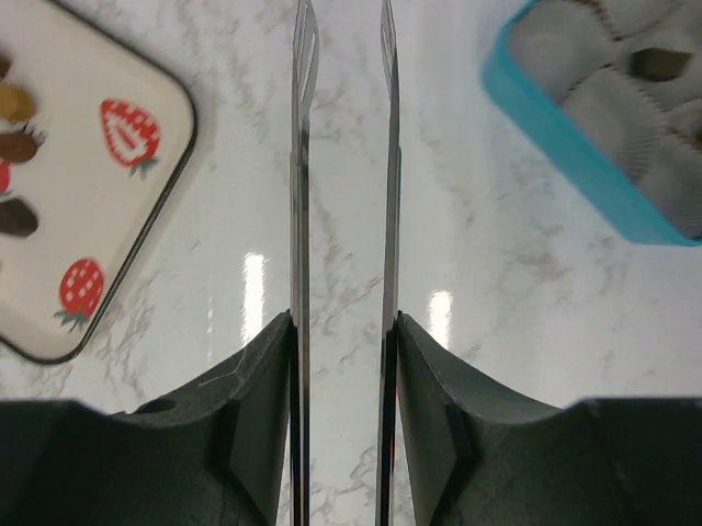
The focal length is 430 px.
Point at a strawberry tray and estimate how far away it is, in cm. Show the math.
Pixel: (113, 121)
Edge pixels: (98, 30), (98, 322)
Size in pixels = 322 - 30 = 292 px
True size ≈ 22.9 cm
Distance = focal length × true size / size in pixels = 430 × 22.9 / 292 = 33.7 cm
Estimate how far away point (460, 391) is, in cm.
8.1
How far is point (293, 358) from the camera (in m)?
0.136
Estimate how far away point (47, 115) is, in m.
0.349
